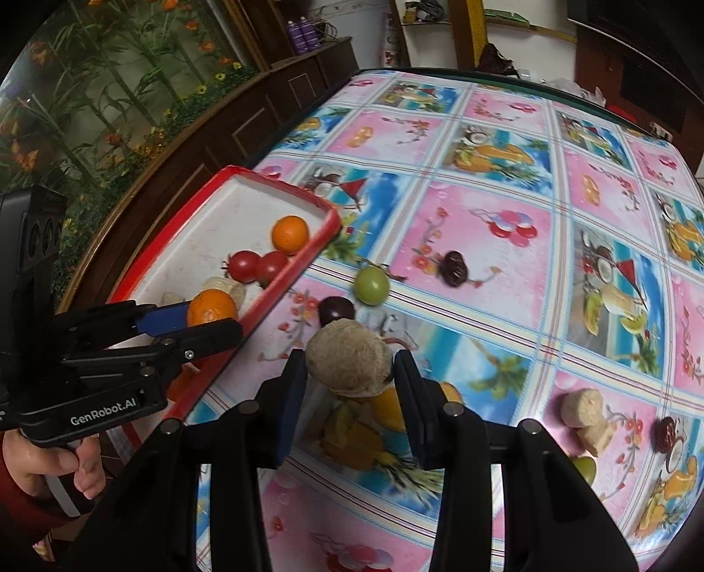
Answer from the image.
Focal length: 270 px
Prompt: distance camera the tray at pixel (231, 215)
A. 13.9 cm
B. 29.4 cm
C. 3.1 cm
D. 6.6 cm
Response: B.

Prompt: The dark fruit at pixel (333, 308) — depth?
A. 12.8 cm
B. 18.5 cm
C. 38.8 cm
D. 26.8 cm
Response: B.

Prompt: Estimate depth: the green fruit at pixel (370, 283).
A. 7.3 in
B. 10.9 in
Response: A.

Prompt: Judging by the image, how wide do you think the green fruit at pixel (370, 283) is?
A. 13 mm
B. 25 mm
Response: B.

